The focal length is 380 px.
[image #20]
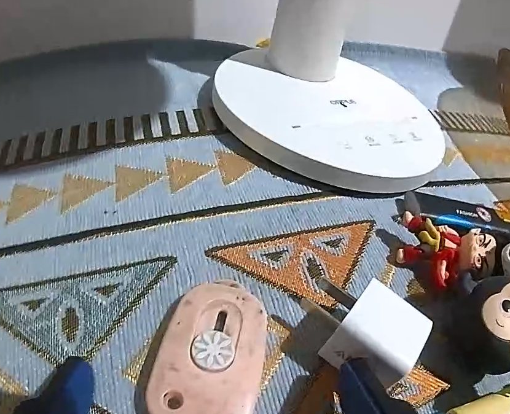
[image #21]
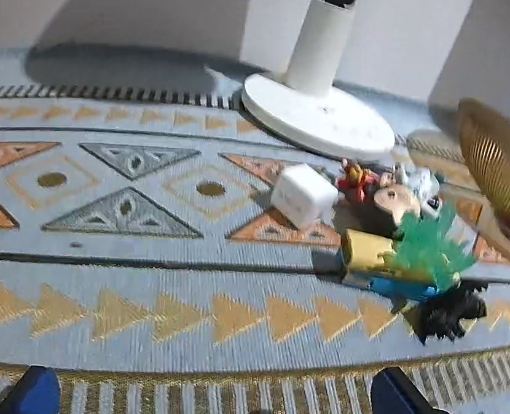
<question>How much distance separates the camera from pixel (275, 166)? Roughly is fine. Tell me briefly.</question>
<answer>The distance from the camera to pixel (275, 166) is 28cm.</answer>
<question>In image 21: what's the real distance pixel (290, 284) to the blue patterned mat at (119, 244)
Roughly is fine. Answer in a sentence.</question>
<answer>Taking depth into account, pixel (290, 284) and the blue patterned mat at (119, 244) are 9cm apart.</answer>
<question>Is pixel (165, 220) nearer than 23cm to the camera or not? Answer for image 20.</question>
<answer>yes</answer>
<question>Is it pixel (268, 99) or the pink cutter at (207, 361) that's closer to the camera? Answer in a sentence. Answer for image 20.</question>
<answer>The nearer to the camera, of pixel (268, 99) and the pink cutter at (207, 361), is the pink cutter at (207, 361).</answer>
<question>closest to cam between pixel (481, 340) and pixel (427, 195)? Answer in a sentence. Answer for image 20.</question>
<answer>Comparing how far pixel (481, 340) and pixel (427, 195) are from the camera, the nearer is pixel (481, 340).</answer>
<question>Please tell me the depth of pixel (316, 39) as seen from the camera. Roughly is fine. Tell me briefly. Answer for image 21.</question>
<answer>Pixel (316, 39) sits 34cm from the camera.</answer>
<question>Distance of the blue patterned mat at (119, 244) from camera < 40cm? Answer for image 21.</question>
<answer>yes</answer>
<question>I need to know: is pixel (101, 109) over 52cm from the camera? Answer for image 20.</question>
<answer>no</answer>
